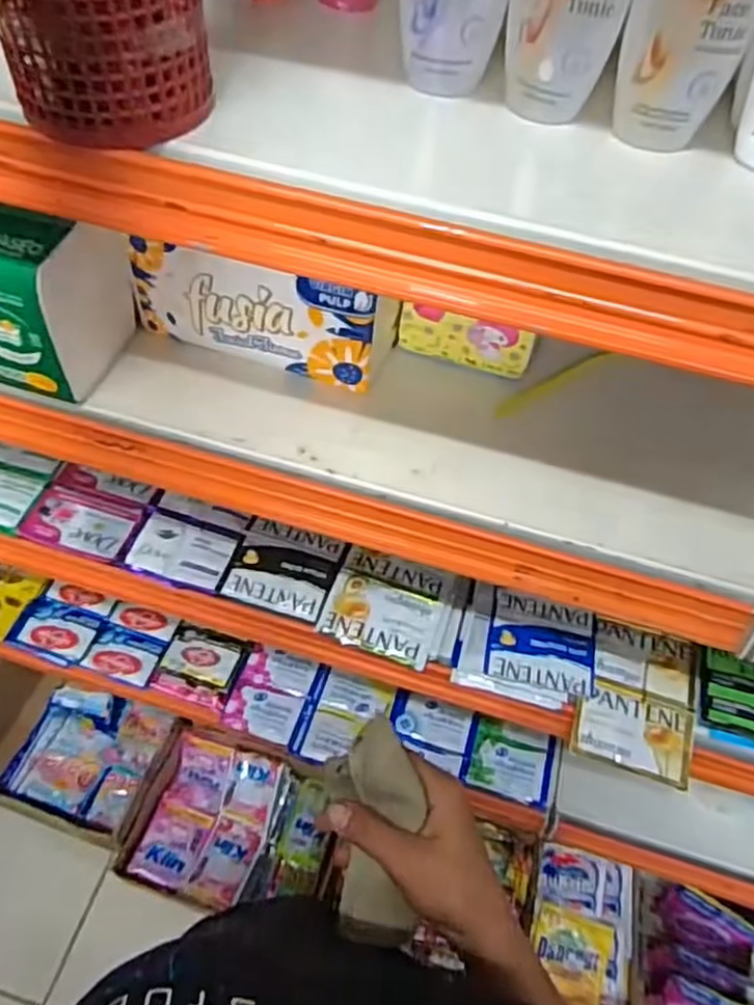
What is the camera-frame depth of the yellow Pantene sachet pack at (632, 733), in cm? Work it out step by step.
Opposite edges: (575, 712), (692, 753)
Actual size across the view ~ 10.0 cm
Apparent size = sqrt((692 - 575)**2 + (753 - 712)**2) = 124 px
Focal length ~ 730 px
Depth = focal length * actual size / apparent size = 730 * 10.0 / 124 = 58.9 cm
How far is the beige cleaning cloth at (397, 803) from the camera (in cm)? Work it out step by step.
Opposite edges: (372, 717), (396, 946)
Actual size across the view ~ 13.5 cm
Apparent size = sqrt((396 - 372)**2 + (946 - 717)**2) = 230 px
Depth = focal length * actual size / apparent size = 730 * 13.5 / 230 = 42.8 cm
